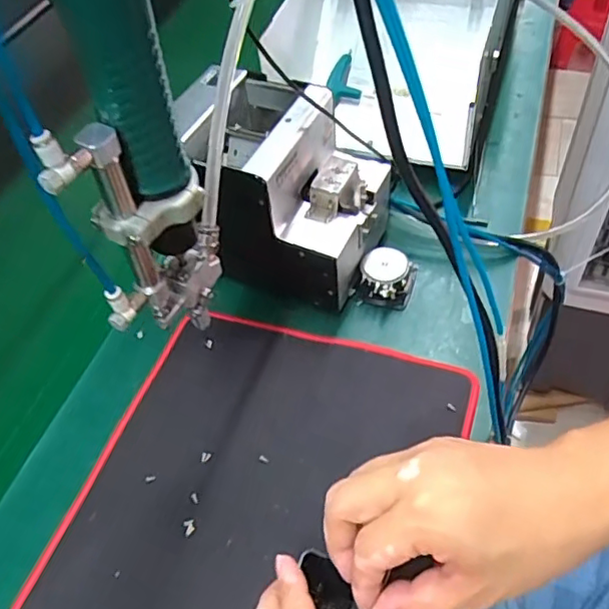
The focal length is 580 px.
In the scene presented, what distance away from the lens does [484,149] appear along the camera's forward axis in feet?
2.101

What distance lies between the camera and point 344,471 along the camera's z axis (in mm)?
439

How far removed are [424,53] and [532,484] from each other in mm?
589

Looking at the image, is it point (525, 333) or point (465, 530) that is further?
point (525, 333)

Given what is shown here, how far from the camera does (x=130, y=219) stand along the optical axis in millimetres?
273

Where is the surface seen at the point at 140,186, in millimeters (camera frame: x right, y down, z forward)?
(-77, -55, 272)

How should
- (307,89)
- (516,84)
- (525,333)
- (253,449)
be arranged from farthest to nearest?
(525,333)
(516,84)
(307,89)
(253,449)

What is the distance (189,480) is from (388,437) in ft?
0.507

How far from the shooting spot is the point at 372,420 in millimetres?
457

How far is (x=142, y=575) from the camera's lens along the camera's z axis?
15.79 inches

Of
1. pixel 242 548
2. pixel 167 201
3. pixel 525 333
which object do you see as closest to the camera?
pixel 167 201

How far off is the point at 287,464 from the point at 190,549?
0.296 feet

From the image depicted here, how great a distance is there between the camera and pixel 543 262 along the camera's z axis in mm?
566

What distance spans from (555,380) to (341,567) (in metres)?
0.938

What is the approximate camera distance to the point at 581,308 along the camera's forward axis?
3.106ft

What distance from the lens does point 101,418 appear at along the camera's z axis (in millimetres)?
487

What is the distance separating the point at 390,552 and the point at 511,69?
0.634m

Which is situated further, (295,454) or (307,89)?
(307,89)

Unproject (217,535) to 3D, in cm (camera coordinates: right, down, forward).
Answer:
(-6.2, 16.4, 41.4)

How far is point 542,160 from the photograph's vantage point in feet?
5.467

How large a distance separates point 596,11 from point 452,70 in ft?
5.138

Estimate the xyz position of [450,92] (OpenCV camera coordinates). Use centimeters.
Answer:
(19.3, -28.1, 77.1)

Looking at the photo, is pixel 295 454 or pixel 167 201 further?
pixel 295 454
